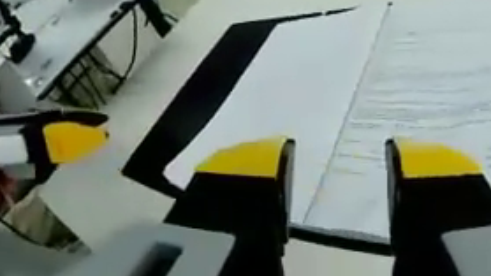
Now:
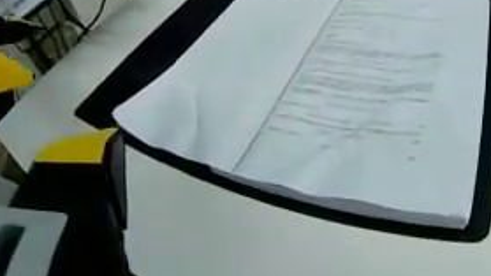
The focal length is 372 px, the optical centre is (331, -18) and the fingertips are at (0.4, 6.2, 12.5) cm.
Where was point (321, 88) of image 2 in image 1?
[381, 121]
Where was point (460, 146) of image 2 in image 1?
out of view
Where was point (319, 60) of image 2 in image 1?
[373, 91]
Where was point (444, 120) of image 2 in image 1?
out of view
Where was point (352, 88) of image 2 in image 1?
[413, 117]
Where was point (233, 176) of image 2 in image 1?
[304, 226]
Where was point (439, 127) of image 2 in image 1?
out of view
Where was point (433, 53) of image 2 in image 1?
[490, 67]
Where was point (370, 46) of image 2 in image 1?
[423, 68]
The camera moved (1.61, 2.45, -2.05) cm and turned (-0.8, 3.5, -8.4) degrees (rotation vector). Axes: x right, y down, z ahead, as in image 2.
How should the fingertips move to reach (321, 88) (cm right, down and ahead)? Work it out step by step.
In image 1: (381, 121)
Lens distortion: too large to triangulate
Depth by eye ≈ 33.9 cm
Right of the camera ≈ -0.9 cm
Down from the camera ≈ 10.0 cm
From the fingertips = (right, down, depth) − fingertips = (-0.9, 10.0, 33.9) − (0.4, 6.2, 12.5) = (-1.3, 3.8, 21.4) cm
Is that point where the fingertips would close? no
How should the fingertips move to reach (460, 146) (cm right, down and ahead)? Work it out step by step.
In image 1: out of view, so can't triangulate
Depth by eye ≈ 24.5 cm
Right of the camera ≈ 9.6 cm
Down from the camera ≈ 12.2 cm
From the fingertips = (right, down, depth) − fingertips = (9.6, 12.2, 24.5) − (0.4, 6.2, 12.5) = (9.2, 6.0, 12.0) cm
Is that point where the fingertips would close? no
